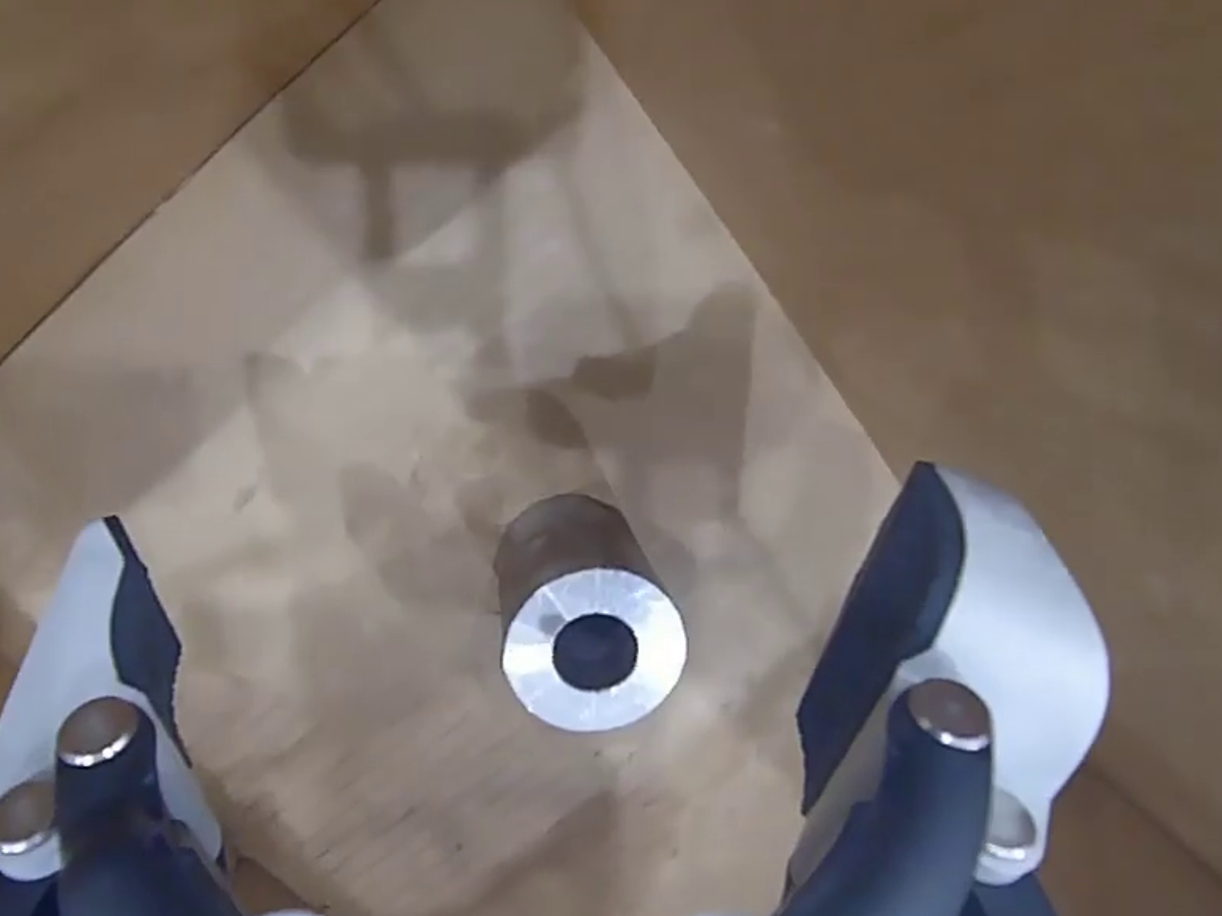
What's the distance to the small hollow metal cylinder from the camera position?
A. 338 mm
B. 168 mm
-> B.
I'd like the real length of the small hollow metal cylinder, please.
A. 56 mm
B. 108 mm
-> A.
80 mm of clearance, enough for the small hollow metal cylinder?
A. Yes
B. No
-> A.
